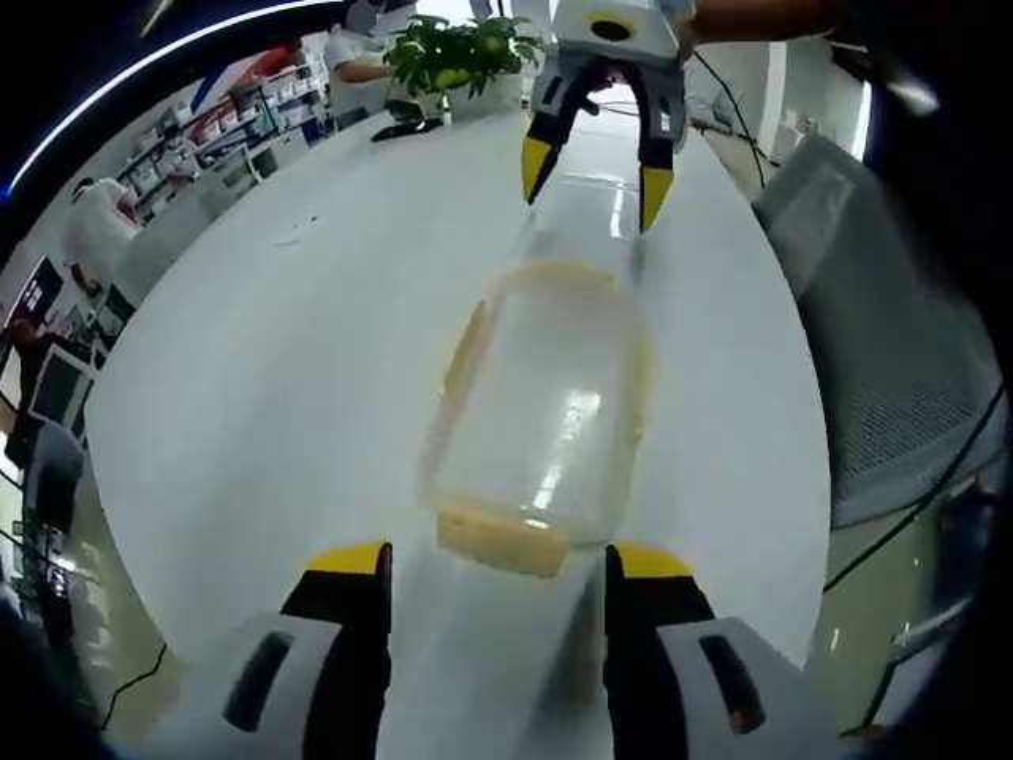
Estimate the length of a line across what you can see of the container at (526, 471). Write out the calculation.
Real size ≈ 11.7 cm
Edge pixels: (444, 389), (636, 442)
Size in the image = √((636 − 444)² + (442 − 389)²) = 199 px
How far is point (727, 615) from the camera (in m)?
0.12
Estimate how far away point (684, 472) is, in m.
0.16
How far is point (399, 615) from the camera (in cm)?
13.6
